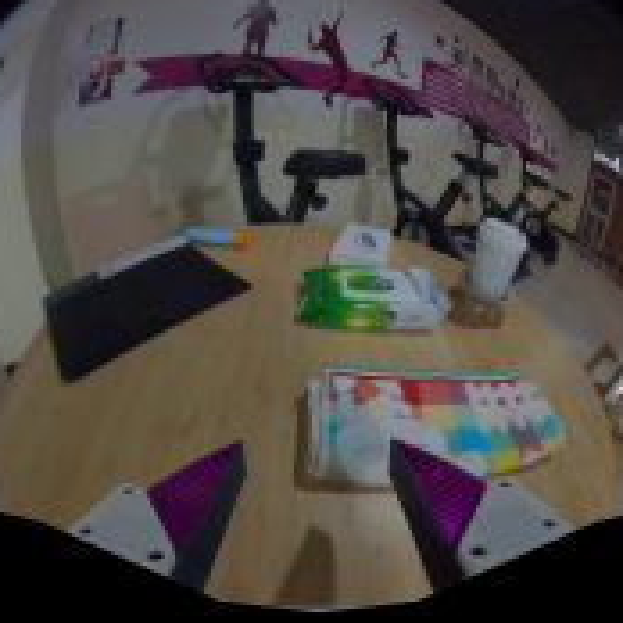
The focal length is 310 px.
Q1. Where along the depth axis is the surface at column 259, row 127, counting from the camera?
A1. Estimated at 1.741m.

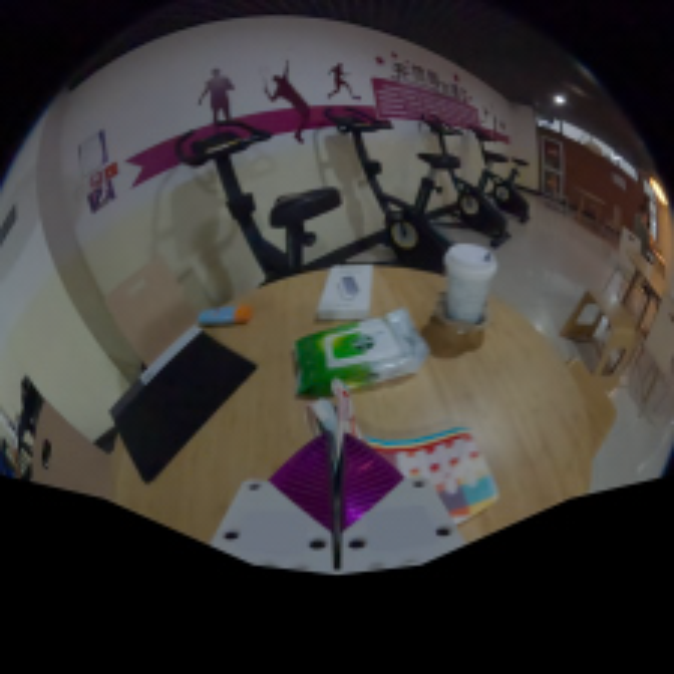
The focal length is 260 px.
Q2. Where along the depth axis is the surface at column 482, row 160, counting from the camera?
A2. Estimated at 3.193m.

